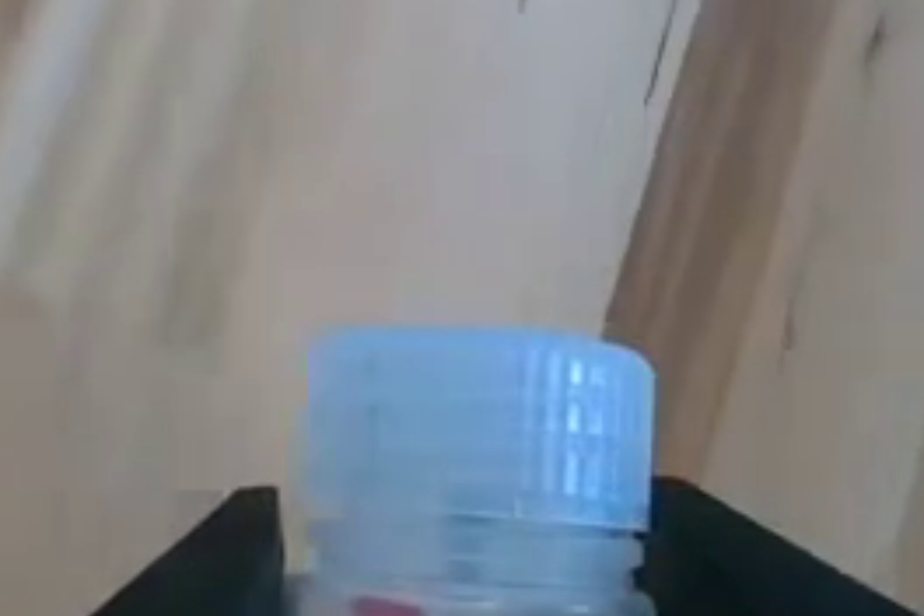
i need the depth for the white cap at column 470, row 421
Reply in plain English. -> The z-distance from the camera to the white cap at column 470, row 421 is 96 mm.
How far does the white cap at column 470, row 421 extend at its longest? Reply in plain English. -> Lengthwise, the white cap at column 470, row 421 comes in at around 31 mm.
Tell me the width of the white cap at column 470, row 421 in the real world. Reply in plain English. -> The breadth of the white cap at column 470, row 421 is about 16 mm.
